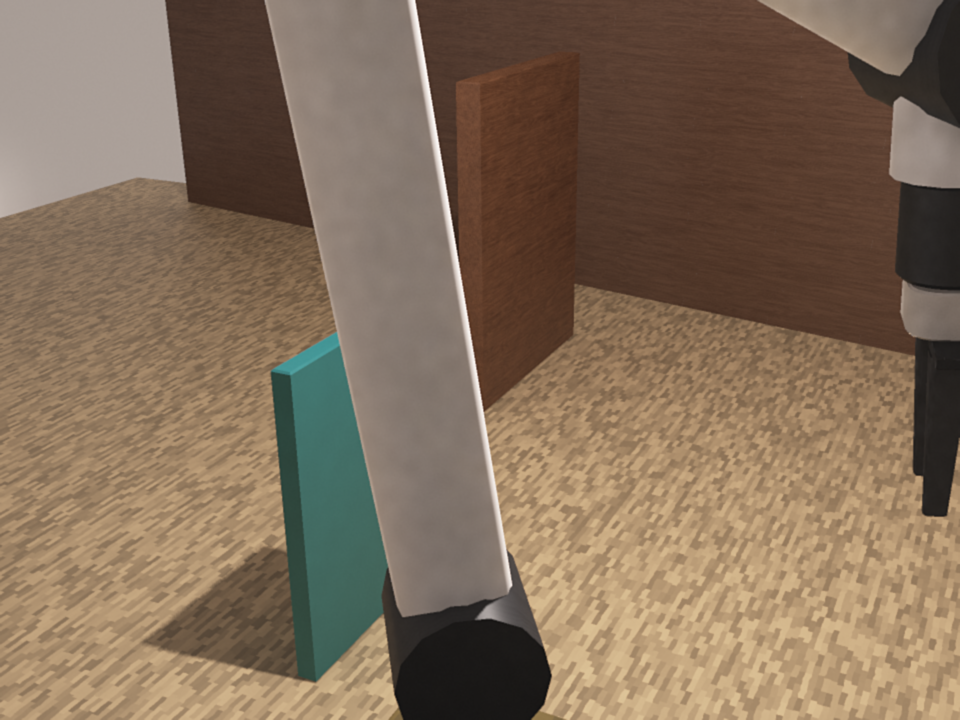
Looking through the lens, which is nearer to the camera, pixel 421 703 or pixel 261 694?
pixel 421 703

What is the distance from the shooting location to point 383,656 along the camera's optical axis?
230.9 centimetres

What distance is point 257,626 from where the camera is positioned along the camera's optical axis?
241.1 cm

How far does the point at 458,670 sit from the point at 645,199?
3785mm

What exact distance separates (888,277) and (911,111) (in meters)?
3.415

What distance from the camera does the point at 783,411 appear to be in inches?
133.77

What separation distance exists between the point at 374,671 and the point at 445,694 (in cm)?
173.6

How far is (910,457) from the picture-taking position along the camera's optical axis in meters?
3.107

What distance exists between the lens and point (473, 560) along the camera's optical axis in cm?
59.1

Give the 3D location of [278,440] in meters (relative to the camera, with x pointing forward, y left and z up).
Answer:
(2.042, 0.373, -0.149)

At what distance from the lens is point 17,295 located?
451.2 centimetres

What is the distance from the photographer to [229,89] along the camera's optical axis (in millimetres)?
5452

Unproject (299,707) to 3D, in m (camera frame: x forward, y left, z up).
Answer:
(2.165, 0.354, -0.682)

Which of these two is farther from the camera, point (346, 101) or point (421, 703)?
point (421, 703)

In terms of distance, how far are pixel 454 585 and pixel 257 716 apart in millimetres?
1704

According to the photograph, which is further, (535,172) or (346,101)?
(535,172)

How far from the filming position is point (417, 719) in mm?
604

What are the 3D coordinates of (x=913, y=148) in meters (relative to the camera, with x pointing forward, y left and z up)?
(0.570, -0.224, 0.109)

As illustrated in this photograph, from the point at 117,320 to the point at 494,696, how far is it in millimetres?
3890

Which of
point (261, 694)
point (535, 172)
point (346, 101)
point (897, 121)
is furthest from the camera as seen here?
point (535, 172)

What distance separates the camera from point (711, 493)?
2931mm

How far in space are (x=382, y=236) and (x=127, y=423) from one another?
305.0cm

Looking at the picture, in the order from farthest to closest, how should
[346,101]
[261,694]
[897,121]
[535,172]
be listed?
[535,172]
[261,694]
[897,121]
[346,101]
